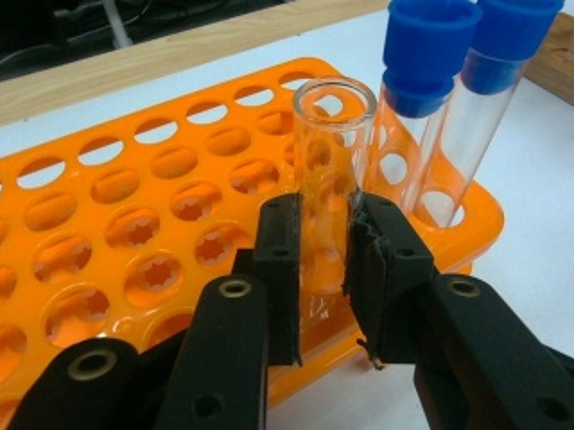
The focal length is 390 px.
**Question:** the depth at point (269, 160)? (in mm)
**Answer:** ~145 millimetres.

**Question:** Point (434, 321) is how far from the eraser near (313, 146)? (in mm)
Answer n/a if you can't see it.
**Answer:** n/a

**Question:** Locate an orange plastic tube rack and estimate the distance from the camera (mm). Answer n/a if you can't see it.
**Answer:** (88, 233), 127 millimetres

**Question:** is point (348, 411) closer than 300 millimetres to the camera
(yes/no)
**Answer:** Yes.

